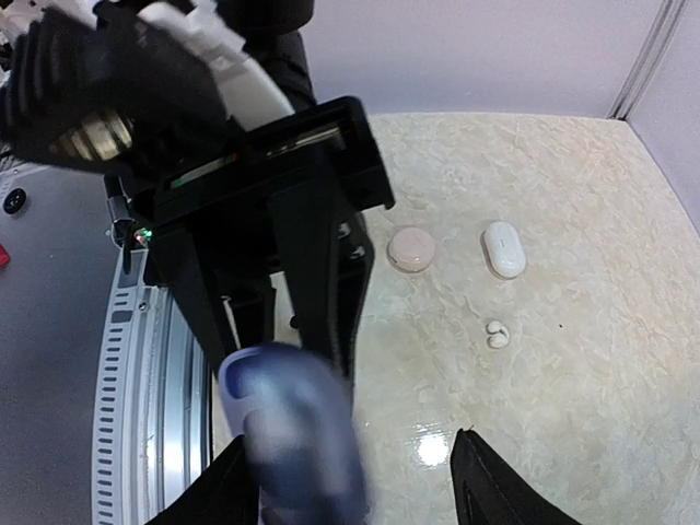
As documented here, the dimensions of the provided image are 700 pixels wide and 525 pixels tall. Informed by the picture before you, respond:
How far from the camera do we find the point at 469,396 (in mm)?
319

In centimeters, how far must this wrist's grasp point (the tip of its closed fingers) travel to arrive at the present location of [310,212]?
7.0

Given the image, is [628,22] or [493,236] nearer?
[493,236]

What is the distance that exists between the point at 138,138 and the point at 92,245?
44.6cm

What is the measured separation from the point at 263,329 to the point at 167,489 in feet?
0.846

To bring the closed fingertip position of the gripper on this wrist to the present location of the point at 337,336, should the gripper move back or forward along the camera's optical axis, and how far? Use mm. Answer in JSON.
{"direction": "forward", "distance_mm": 29}

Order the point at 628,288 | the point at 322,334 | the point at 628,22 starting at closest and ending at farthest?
1. the point at 322,334
2. the point at 628,288
3. the point at 628,22

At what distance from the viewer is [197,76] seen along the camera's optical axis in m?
0.071

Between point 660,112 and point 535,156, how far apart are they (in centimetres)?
31.4

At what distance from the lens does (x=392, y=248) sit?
385 mm

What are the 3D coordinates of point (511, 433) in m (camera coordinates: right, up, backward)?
(0.148, -0.160, -0.299)

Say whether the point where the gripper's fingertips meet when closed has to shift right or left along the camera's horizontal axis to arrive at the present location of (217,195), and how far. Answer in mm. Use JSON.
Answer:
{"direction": "left", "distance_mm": 46}

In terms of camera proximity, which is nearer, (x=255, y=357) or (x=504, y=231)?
(x=255, y=357)

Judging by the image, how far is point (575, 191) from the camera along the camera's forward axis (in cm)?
44.7

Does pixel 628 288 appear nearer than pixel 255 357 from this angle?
No

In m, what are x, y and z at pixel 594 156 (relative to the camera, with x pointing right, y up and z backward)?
(0.382, 0.164, -0.486)

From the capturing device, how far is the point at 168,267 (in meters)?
0.118

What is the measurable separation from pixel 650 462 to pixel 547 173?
0.392 meters

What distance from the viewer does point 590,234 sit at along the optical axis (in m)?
0.411

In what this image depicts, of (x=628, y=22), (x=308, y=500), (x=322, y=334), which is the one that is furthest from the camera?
(x=628, y=22)

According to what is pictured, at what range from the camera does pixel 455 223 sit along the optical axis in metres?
0.419

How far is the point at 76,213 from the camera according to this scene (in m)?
0.438

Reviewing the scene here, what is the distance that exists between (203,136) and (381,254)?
1.066 feet

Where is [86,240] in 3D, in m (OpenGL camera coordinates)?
(-0.355, 0.028, -0.414)

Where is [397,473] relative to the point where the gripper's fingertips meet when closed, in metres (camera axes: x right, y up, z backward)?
(0.039, -0.131, -0.193)

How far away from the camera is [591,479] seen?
0.267m

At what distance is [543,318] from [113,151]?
0.393 metres
